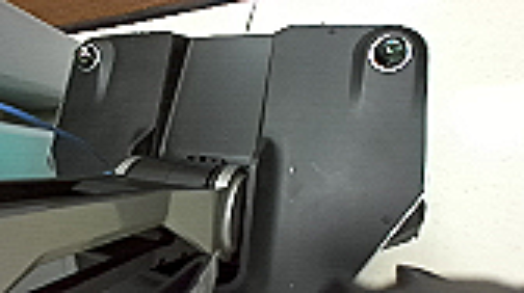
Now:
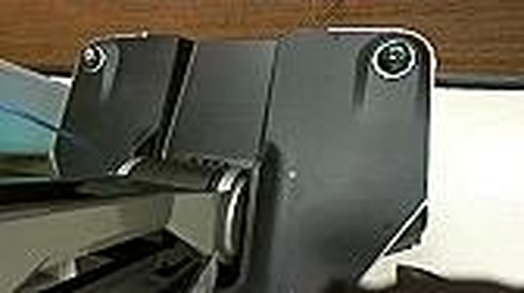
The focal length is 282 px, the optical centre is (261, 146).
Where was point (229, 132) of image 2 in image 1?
[225, 129]
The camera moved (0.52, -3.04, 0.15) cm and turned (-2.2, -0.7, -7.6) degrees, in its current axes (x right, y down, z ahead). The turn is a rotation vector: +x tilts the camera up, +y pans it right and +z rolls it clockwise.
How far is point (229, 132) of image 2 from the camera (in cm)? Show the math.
Match in image 1: (225, 129)
Lens distortion: small
Without the rotation = (225, 129) rotated by (2.2, 0.7, 7.6) degrees = (232, 114)
Parallax in y = 114 - 132 = -18 px
Pixels from centre = 114 - 146 = -32 px
Depth = (focal length · move down - pixels from centre · move ahead) / parallax = (282 · (-3.04) - (-32) · 0.15) / (-18) = (-857.28 - (-4.8)) / (-18) = -852.48 / (-18) = 47.4 cm
